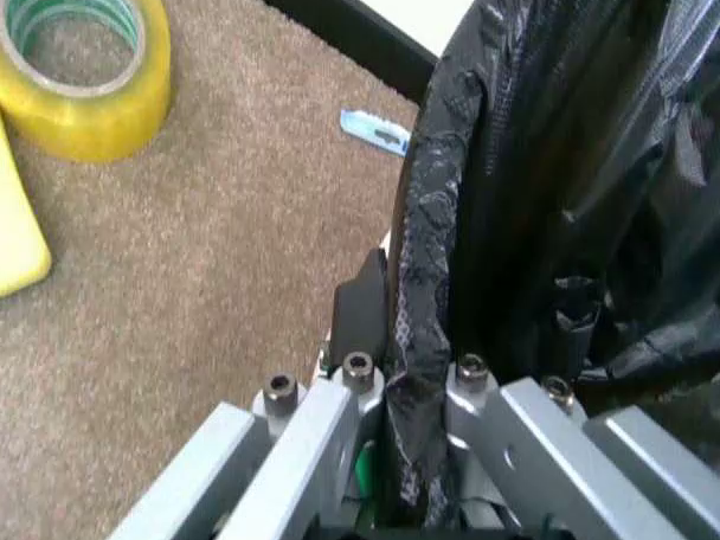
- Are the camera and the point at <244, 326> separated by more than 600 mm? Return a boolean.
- False
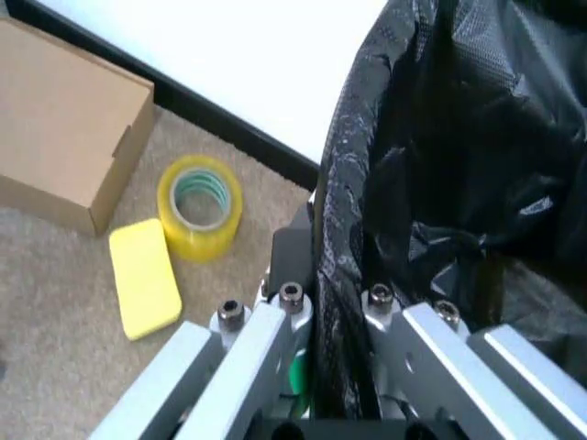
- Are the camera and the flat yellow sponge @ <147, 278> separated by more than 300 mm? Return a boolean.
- True
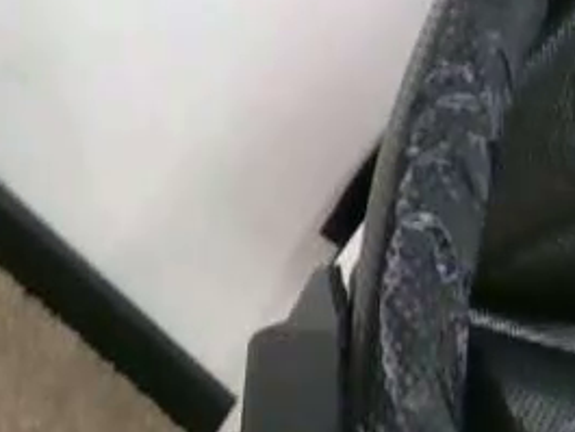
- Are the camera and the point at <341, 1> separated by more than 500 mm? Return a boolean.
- False
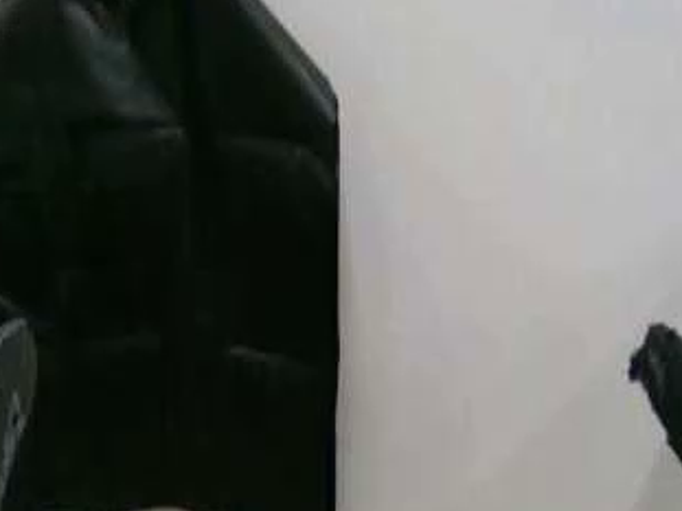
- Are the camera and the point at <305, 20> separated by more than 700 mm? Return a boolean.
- False
